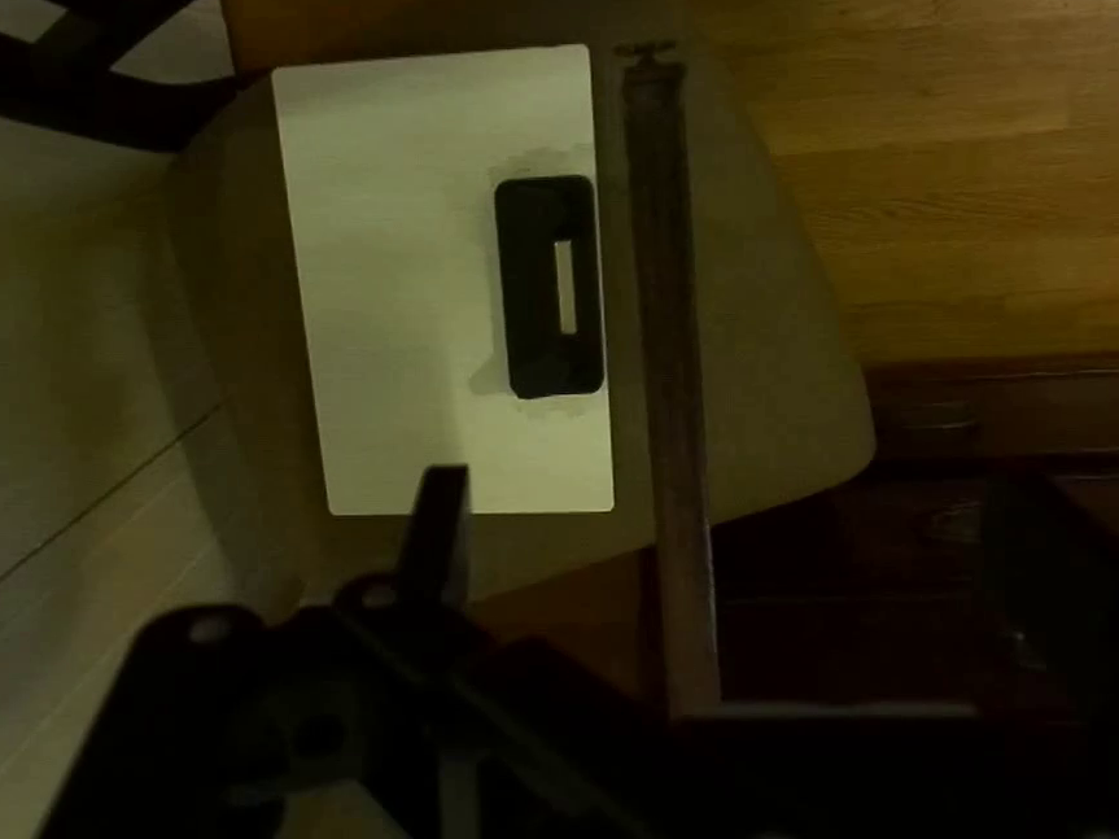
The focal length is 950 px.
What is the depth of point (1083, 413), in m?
0.818
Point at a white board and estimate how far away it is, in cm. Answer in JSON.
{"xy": [407, 130], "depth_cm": 58.4}
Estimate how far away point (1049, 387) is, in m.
0.884
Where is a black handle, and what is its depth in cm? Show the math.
Pixel: (545, 205)
Edges: (542, 178), (558, 393)
Span in the image = √((558 - 542)² + (393 - 178)²) = 216 px
Physical span ≈ 13.0 cm
Distance = focal length × physical span / span in the image = 950 × 13.0 / 216 = 57.2 cm
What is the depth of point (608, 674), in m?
1.189
